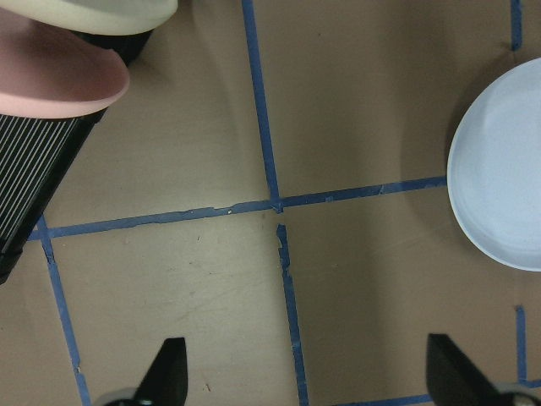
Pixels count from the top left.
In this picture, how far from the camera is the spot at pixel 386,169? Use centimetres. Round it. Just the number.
39
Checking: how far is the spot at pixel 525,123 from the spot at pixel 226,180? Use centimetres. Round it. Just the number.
29
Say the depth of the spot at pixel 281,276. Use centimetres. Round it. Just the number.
41
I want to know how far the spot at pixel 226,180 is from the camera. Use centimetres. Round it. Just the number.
39
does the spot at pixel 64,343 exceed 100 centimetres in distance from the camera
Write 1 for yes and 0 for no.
0
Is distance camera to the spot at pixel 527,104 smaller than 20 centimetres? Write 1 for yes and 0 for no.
0
